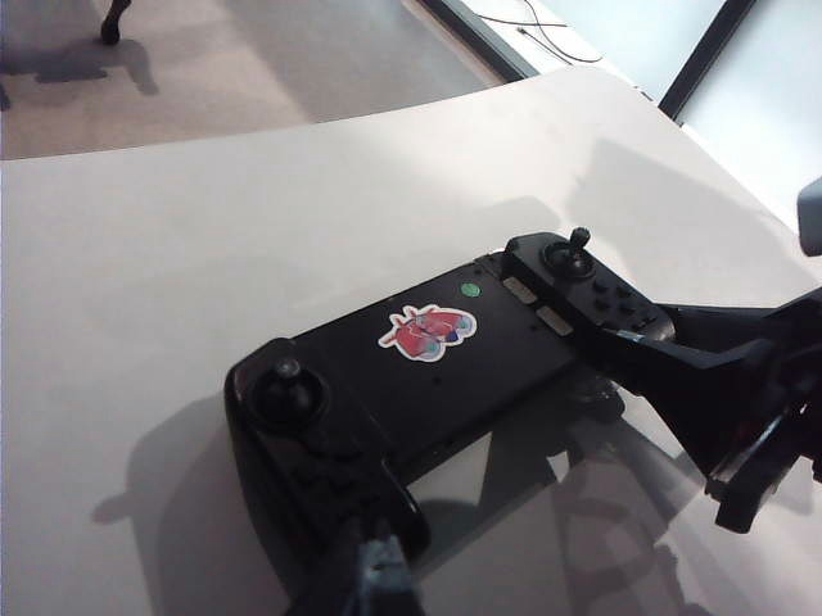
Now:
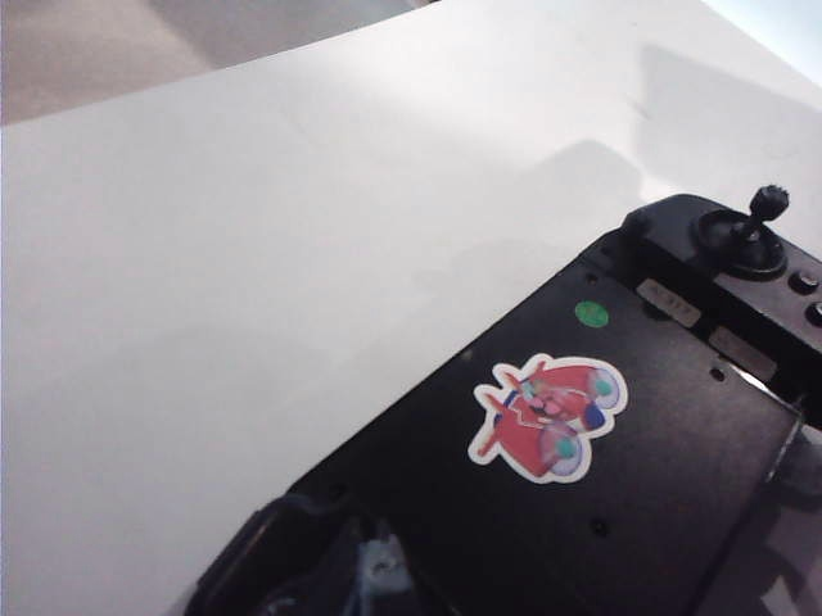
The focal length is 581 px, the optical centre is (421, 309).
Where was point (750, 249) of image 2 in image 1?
[574, 264]
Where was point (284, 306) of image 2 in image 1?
[306, 268]
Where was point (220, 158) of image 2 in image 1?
[287, 186]
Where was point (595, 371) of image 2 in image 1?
[461, 316]
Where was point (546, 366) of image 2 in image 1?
[434, 310]
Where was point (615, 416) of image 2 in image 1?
[465, 338]
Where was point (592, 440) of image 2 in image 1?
[447, 346]
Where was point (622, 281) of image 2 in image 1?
[495, 276]
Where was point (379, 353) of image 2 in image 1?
[354, 299]
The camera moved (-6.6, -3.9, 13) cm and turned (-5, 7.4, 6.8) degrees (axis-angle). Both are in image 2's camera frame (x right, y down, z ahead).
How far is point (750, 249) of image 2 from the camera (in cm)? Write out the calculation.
In image 1: (574, 264)
Lens distortion: small
Without the rotation = (574, 264) rotated by (5, -7.4, -6.8) degrees = (488, 201)
Shift in x = 488 - 750 = -262 px
Pixels from centre = 488 - 421 = 67 px
Depth = (focal length * move right - pixels from centre * move ahead) / shift = (581 * (-6.6) - 67 * 13) / (-262) = (-3834.6 - 871) / (-262) = -4705.6 / (-262) = 18.0 cm
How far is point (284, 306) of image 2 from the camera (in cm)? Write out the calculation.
In image 1: (306, 268)
Lens distortion: small
Without the rotation = (306, 268) rotated by (5, -7.4, -6.8) degrees = (217, 233)
Shift in y = 233 - 306 = -73 px
Pixels from centre = 233 - 309 = -76 px
Depth = (focal length * move down - pixels from centre * move ahead) / shift = (581 * (-3.9) - (-76) * 13) / (-73) = (-2265.9 - (-988)) / (-73) = -1277.9 / (-73) = 17.5 cm
